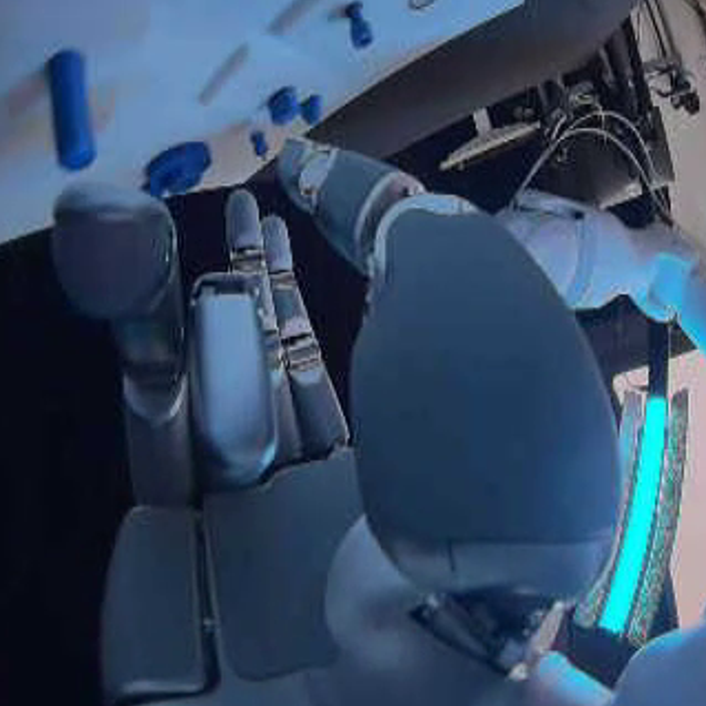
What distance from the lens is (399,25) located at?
0.152 metres

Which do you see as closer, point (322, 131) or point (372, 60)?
point (372, 60)

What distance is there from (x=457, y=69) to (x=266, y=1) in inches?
11.14

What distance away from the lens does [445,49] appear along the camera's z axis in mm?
217

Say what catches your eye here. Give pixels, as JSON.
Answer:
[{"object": "blue peg", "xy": [67, 109]}]

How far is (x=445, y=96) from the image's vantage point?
362 millimetres

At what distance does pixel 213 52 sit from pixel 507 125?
1.486 m

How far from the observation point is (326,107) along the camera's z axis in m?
0.251

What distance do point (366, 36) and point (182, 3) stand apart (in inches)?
3.89

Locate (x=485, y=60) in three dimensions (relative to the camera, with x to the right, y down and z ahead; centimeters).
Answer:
(17.0, -28.6, 26.9)

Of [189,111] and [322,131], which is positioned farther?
[322,131]

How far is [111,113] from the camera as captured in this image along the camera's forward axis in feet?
0.369

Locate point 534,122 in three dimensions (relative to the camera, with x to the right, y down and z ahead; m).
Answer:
(0.868, -0.830, 1.045)

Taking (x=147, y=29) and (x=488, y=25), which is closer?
(x=147, y=29)

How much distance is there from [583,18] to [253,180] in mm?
486

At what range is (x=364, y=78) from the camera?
0.726 ft

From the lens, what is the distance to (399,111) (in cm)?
36.4

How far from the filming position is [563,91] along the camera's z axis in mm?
794
